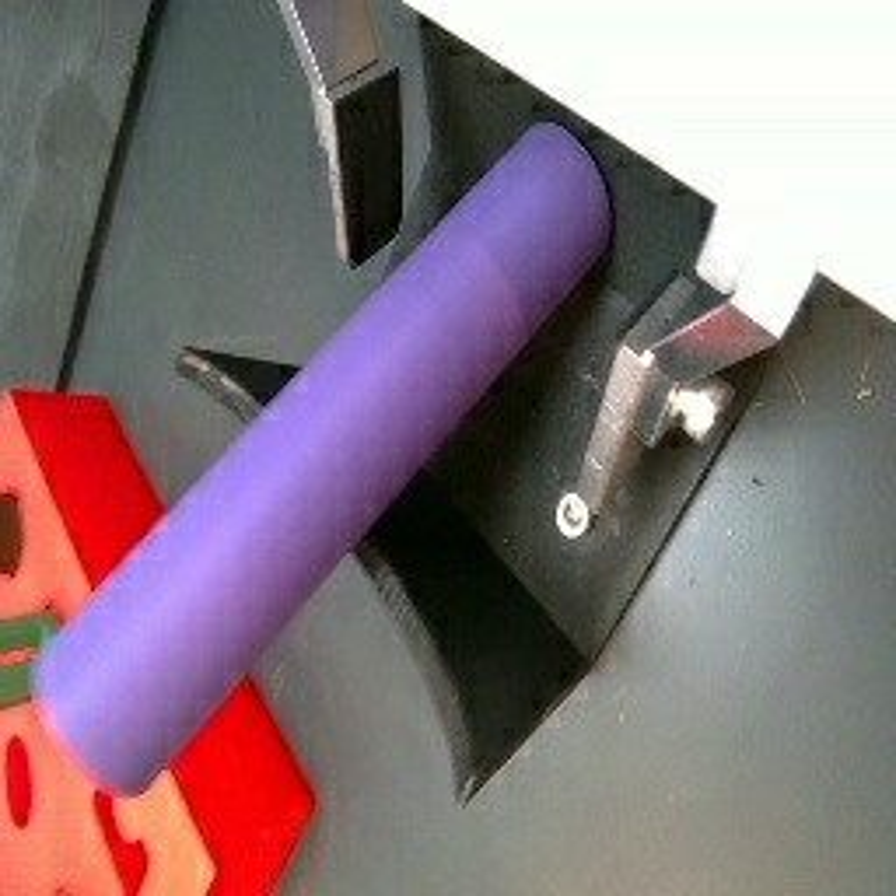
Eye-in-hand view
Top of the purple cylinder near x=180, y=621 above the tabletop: 4.6in
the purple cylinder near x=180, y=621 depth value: 4.4in
